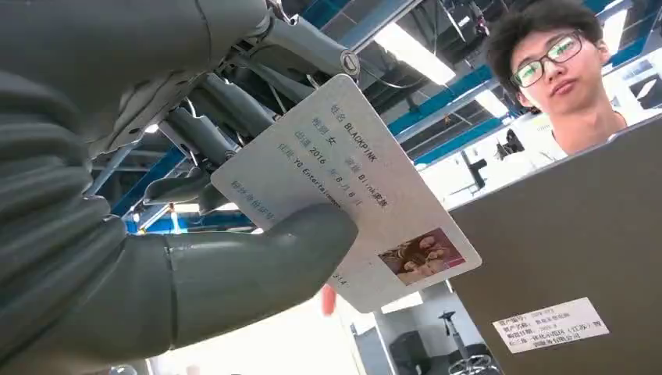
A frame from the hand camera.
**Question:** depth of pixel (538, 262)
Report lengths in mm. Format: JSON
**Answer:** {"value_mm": 217}

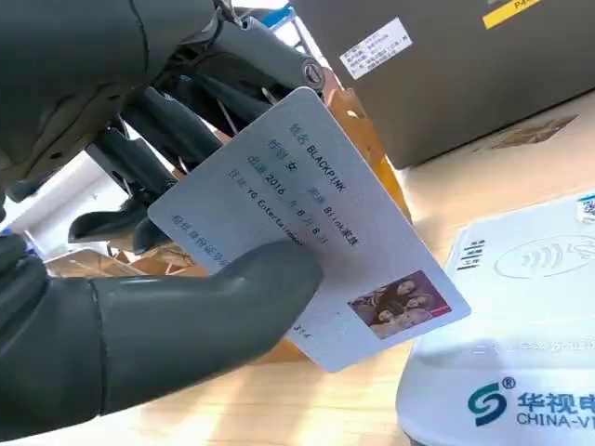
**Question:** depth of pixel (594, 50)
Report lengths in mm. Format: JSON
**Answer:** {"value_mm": 353}

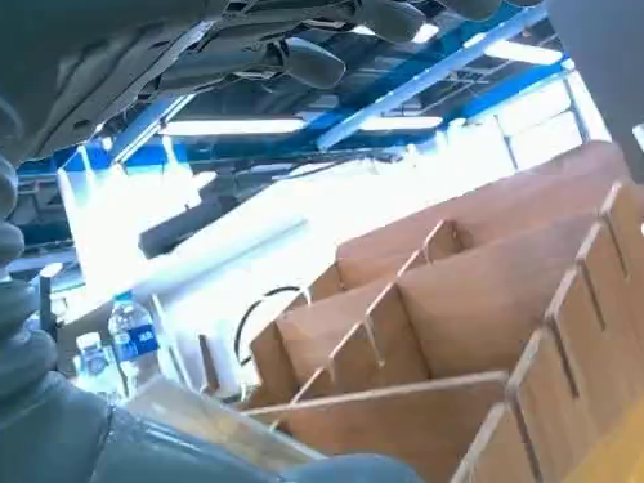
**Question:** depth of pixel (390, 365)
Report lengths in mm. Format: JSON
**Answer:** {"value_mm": 228}

